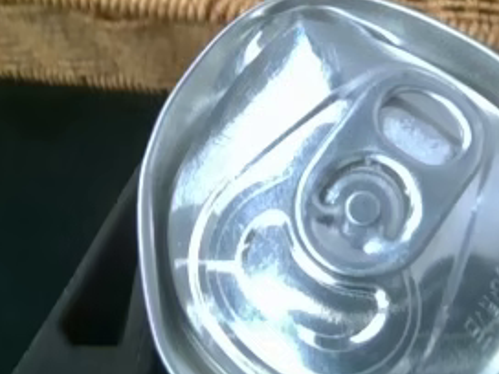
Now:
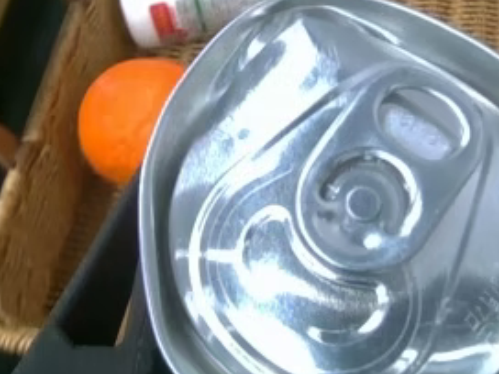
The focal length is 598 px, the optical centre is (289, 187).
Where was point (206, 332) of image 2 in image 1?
moved
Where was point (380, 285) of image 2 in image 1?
moved
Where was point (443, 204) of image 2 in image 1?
moved
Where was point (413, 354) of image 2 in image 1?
moved
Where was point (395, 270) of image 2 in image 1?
moved
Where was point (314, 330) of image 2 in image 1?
moved
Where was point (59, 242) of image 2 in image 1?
out of view
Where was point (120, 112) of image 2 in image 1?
out of view
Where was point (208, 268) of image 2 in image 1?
moved
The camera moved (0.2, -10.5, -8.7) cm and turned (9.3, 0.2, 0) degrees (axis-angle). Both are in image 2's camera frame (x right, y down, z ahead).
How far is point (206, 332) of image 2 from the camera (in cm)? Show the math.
Same point in image 1: it moved, so can't triangulate
Depth ≈ 8.7 cm
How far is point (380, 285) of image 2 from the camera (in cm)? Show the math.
Same point in image 1: it moved, so can't triangulate
Depth ≈ 8.7 cm
